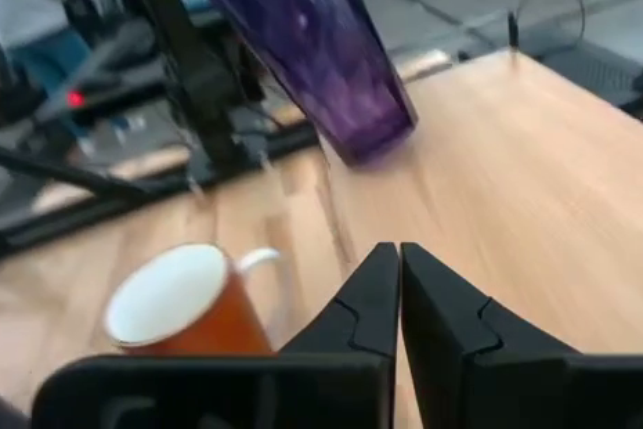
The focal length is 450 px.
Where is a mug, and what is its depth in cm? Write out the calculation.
Pixel: (180, 312)
Edges: (111, 299), (249, 299)
Size in pixels = 249 - 111 = 138 px
True size ~ 9.7 cm
Distance = focal length * true size / size in pixels = 450 * 9.7 / 138 = 31.6 cm
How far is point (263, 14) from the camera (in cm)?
28.1
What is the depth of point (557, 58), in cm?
104.7
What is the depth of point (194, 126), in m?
0.625
